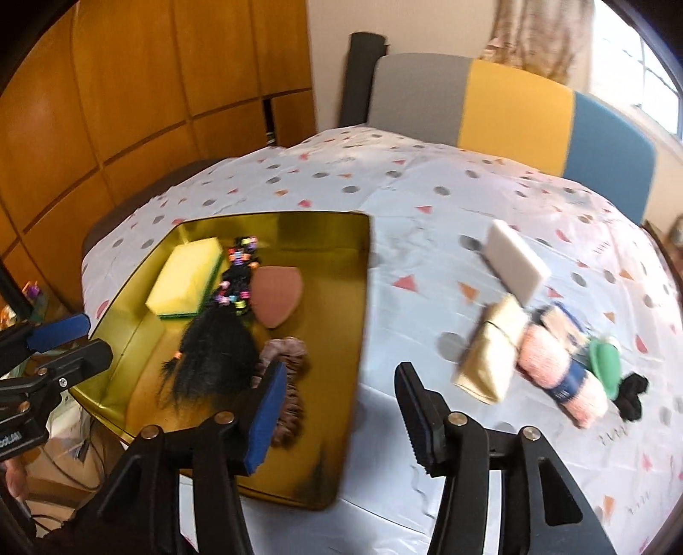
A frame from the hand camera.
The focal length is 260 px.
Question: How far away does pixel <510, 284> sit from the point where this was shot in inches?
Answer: 10.5

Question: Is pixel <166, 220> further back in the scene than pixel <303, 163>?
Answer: No

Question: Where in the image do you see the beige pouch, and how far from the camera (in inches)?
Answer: <494, 354>, 7.4 inches

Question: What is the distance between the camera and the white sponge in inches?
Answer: 9.6

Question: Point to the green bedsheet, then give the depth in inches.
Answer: Not in view

